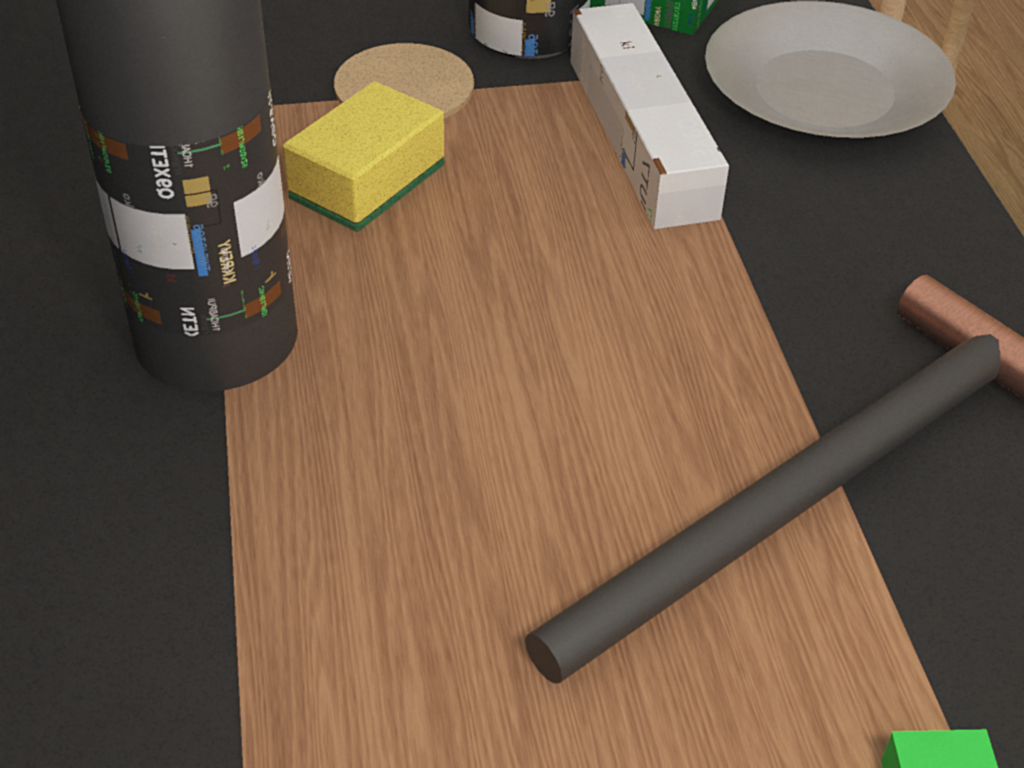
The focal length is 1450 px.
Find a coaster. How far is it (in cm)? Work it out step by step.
Position in the image: (409, 75)
Edges: (339, 68), (473, 86)
Size in the image = √((473 - 339)² + (86 - 68)²) = 135 px
Physical size ≈ 9.2 cm
Depth = focal length × physical size / size in the image = 1450 × 9.2 / 135 = 98.8 cm
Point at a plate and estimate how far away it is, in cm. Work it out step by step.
Position in the image: (830, 69)
Edges: (708, 44), (953, 93)
Size in the image = √((953 - 708)² + (93 - 44)²) = 250 px
Physical size ≈ 16.2 cm
Depth = focal length × physical size / size in the image = 1450 × 16.2 / 250 = 94.0 cm
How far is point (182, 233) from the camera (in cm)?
68.0
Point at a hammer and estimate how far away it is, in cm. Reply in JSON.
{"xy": [791, 481], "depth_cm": 68.5}
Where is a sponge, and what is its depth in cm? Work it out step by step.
Position in the image: (364, 155)
Edges: (300, 204), (427, 105)
Size in the image = √((427 - 300)² + (204 - 105)²) = 161 px
Physical size ≈ 9.7 cm
Depth = focal length × physical size / size in the image = 1450 × 9.7 / 161 = 87.4 cm
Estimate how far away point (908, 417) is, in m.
0.72
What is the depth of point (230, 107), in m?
0.65
